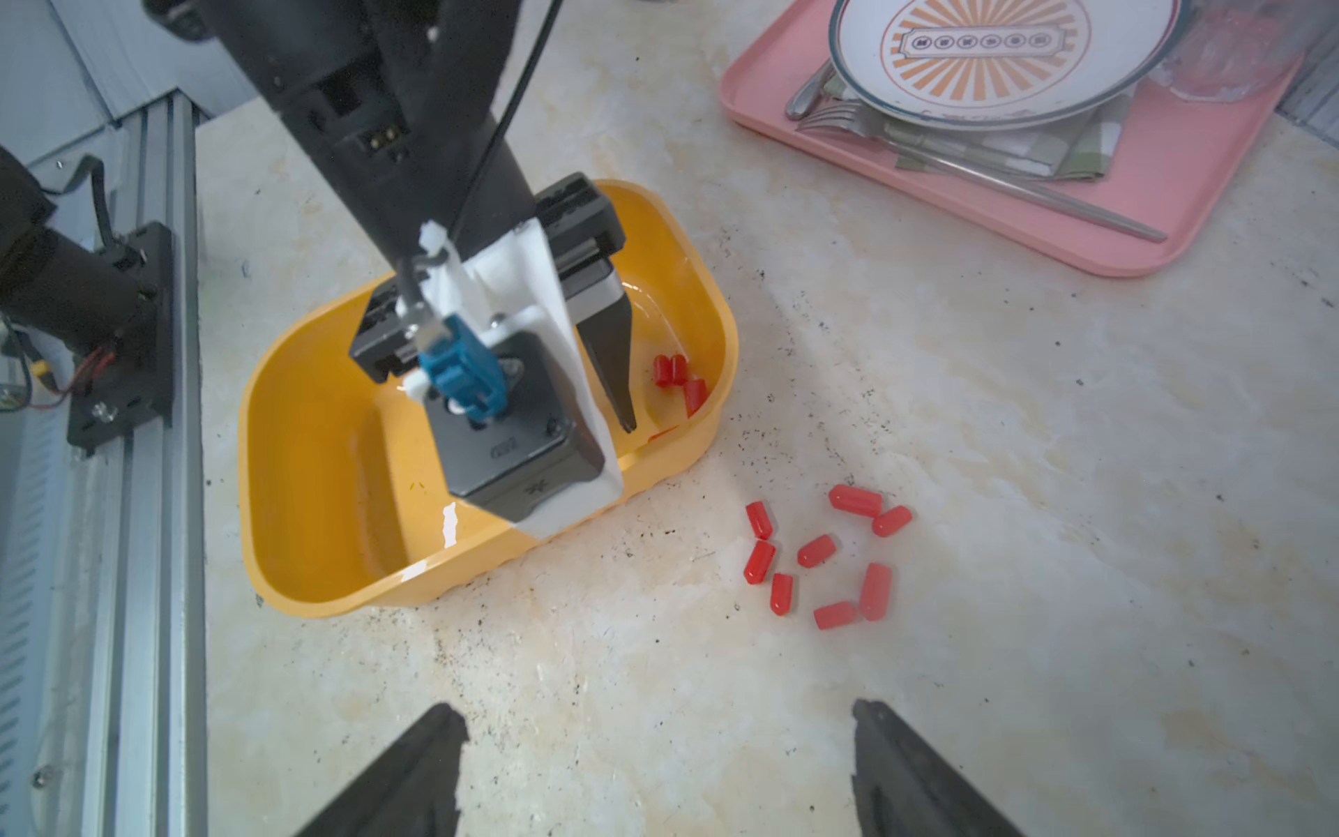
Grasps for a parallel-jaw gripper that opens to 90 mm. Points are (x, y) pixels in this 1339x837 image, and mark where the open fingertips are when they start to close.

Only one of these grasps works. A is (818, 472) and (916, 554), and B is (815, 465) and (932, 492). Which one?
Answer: A

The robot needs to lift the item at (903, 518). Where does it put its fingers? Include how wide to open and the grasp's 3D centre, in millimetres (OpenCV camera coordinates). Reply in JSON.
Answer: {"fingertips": [[812, 477], [926, 545]], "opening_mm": 60, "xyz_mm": [103, 33, 235]}

